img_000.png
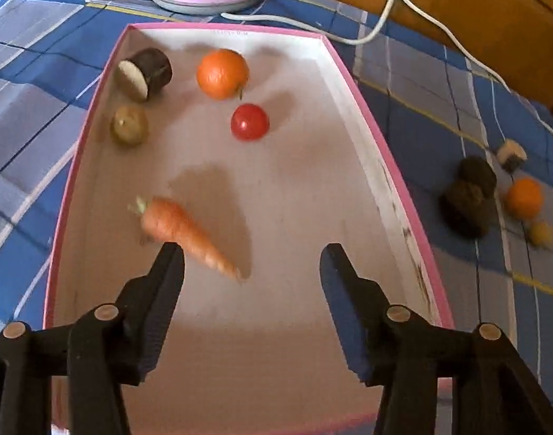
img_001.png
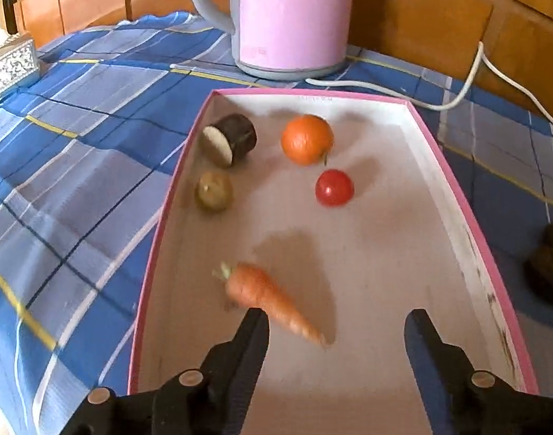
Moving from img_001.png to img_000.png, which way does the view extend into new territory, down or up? down
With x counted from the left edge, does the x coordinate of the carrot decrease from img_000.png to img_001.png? no
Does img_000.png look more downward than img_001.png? yes
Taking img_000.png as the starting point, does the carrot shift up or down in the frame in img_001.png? down
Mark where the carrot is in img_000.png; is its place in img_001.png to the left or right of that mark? right
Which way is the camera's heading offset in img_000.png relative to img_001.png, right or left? right
